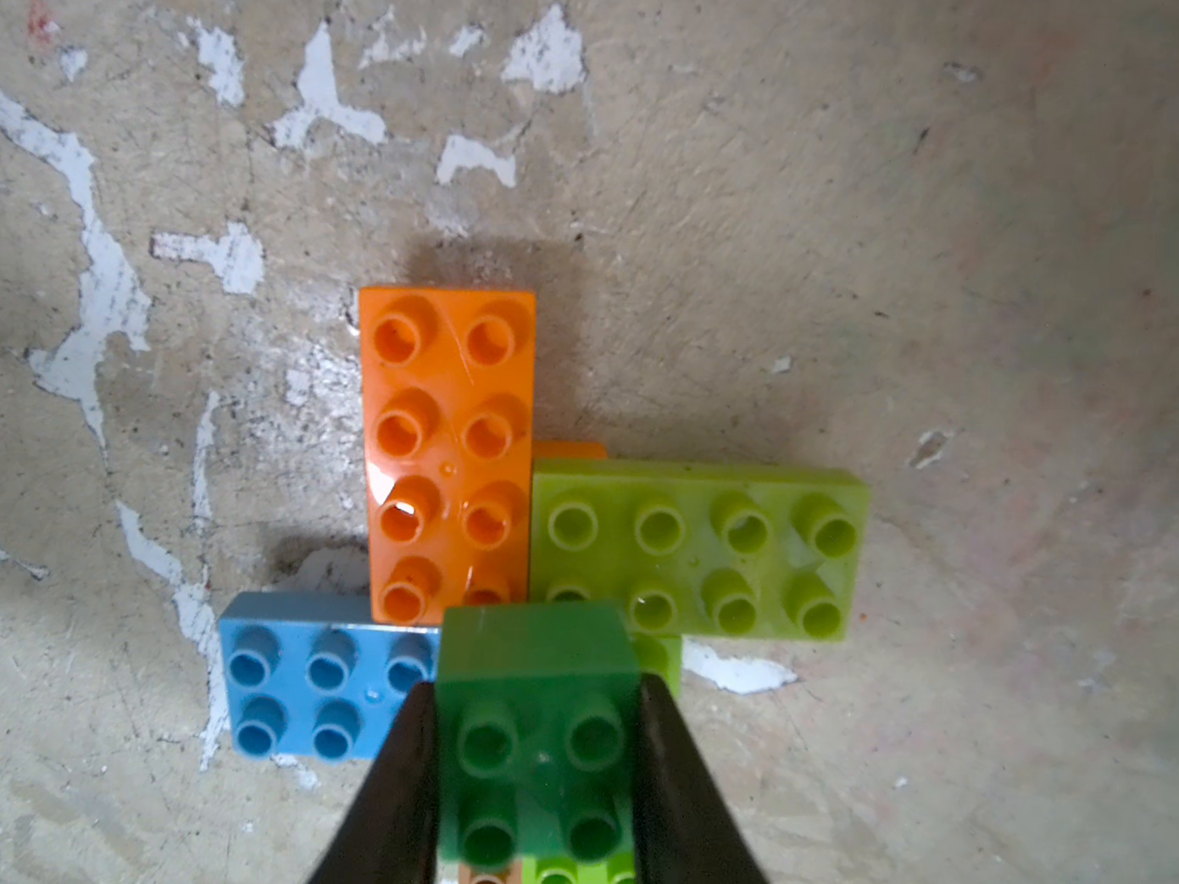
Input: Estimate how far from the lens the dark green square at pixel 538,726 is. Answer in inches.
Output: 3.4in.
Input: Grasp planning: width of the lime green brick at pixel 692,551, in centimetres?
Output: 3.2cm.
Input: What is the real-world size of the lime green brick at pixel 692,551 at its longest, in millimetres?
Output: 63mm.
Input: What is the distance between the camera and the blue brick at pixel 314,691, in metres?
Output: 0.121m.
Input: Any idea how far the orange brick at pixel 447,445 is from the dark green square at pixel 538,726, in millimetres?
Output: 46mm.
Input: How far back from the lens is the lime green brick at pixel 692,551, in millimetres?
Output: 111mm.
